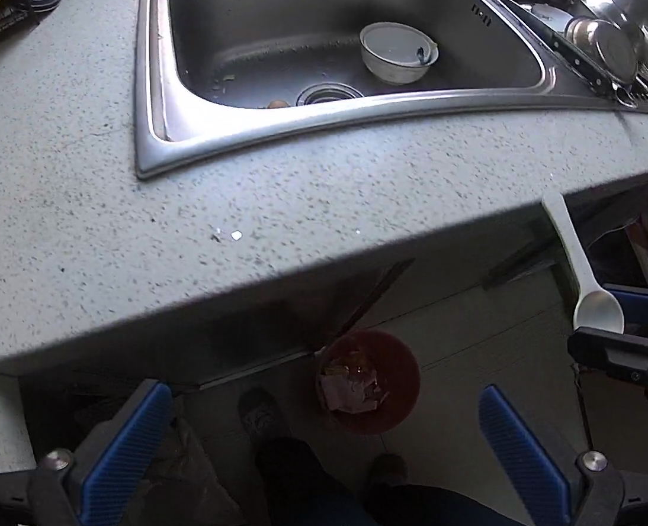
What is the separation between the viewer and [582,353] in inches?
4.63

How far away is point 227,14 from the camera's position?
42.1cm

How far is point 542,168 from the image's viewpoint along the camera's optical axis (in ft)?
0.768

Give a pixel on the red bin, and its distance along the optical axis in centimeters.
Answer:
[368,380], 82.2 centimeters

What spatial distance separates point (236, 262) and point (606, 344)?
179 millimetres

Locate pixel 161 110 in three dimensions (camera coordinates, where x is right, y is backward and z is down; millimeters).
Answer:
(-114, -217, -108)

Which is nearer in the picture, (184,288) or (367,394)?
(184,288)

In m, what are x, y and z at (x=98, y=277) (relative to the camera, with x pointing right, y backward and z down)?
(-0.127, -0.173, 0.007)

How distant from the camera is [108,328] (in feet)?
0.547

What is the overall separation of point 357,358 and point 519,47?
0.723 metres

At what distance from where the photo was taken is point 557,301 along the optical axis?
1047mm

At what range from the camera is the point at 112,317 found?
167 millimetres

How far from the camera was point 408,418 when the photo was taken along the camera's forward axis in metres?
0.872

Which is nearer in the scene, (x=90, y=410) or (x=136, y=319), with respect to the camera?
(x=136, y=319)

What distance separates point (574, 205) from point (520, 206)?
0.103 metres

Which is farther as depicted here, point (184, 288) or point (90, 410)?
point (90, 410)

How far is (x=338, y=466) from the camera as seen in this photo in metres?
0.810

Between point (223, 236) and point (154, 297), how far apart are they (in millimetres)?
50
